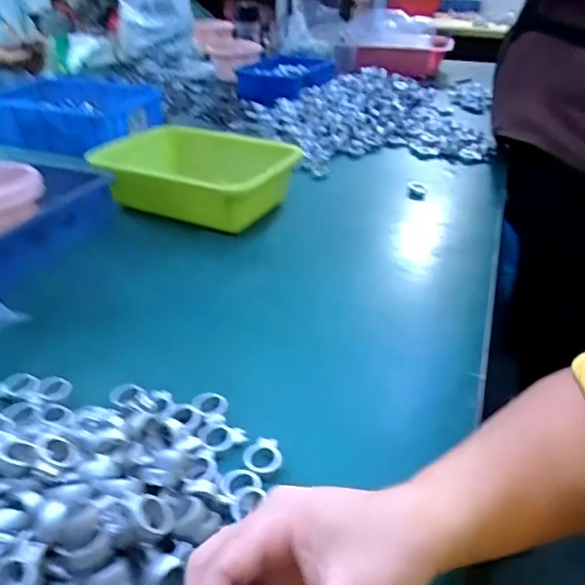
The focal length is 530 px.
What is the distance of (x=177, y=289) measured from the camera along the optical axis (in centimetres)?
63.4

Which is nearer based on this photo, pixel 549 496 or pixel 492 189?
pixel 549 496

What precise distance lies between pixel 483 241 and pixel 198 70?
1061 millimetres

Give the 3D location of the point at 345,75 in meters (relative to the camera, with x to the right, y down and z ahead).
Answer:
(0.108, -0.441, 1.081)

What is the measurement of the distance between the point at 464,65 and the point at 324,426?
104.0cm

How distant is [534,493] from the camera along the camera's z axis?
28.2 centimetres

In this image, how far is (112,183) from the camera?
72.1 cm

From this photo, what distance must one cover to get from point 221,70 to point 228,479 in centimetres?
129.1

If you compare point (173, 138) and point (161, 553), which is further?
point (173, 138)

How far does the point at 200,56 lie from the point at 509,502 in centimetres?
151.1

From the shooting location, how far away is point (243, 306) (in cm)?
62.4

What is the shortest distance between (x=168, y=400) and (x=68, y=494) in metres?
0.136

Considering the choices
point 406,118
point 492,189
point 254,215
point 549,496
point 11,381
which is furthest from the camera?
point 406,118

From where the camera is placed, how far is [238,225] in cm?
69.4

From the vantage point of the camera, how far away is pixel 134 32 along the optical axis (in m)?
1.634

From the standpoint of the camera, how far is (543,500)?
0.938 ft

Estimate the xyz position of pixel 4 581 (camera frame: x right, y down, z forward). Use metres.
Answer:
(-0.145, 0.145, 0.267)

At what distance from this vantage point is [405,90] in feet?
3.456

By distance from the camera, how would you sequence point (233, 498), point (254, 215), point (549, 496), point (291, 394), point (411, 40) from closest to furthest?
point (549, 496) < point (233, 498) < point (291, 394) < point (254, 215) < point (411, 40)

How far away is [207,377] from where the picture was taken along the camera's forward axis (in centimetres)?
60.2

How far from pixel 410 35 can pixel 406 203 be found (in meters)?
0.701

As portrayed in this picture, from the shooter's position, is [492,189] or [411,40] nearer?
[492,189]

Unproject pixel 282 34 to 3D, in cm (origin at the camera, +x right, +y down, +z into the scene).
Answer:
(-2.9, -74.2, 152.9)
